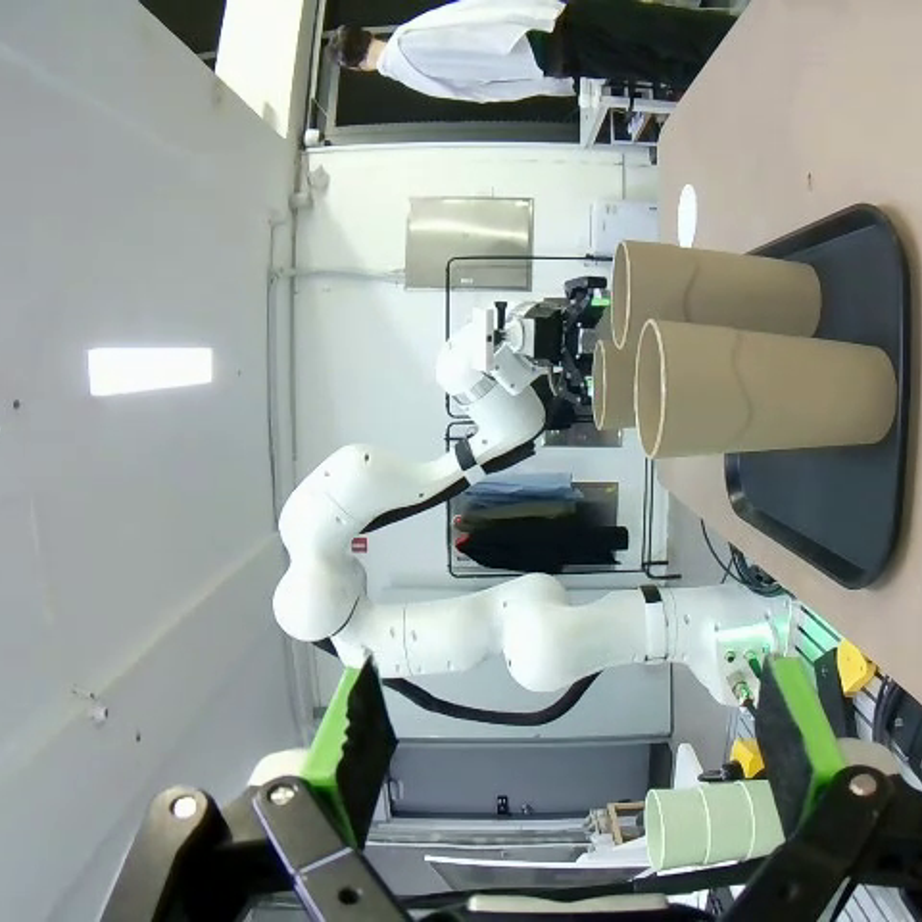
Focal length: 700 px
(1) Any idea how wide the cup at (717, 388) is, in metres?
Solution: Around 0.07 m, I'd say.
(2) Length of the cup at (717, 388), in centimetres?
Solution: My estimate is 17 cm.
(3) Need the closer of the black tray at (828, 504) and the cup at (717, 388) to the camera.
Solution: The cup is nearer the lens.
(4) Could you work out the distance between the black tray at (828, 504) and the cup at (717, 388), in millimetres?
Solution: Somewhere around 181 mm.
